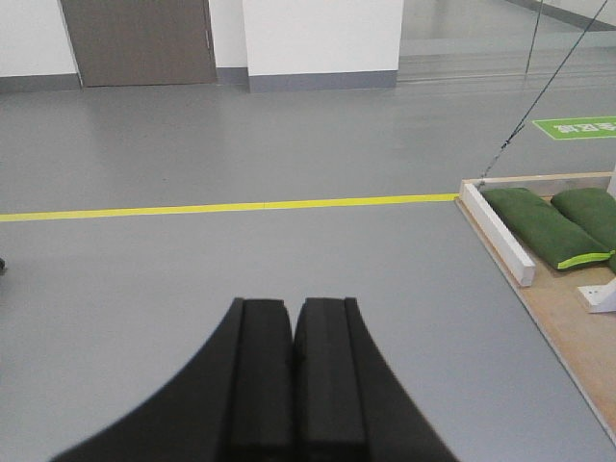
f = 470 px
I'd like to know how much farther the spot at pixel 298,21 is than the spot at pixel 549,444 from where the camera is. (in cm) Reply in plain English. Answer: The front-to-back separation from the spot at pixel 549,444 back to the spot at pixel 298,21 is 188 centimeters.
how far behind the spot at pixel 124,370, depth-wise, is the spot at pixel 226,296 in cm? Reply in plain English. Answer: Along the depth axis, the spot at pixel 226,296 lies beyond the spot at pixel 124,370 by 21 centimeters.
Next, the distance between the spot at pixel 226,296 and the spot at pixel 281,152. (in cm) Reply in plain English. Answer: The spot at pixel 281,152 lies at a distance from the spot at pixel 226,296 of about 104 centimeters.
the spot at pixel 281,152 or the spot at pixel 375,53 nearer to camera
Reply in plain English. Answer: Measured from the camera, the closer of the spot at pixel 281,152 and the spot at pixel 375,53 is the spot at pixel 281,152.
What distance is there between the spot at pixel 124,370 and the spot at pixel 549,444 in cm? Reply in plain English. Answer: Measured point to point, the spot at pixel 124,370 and the spot at pixel 549,444 are 99 centimeters apart.
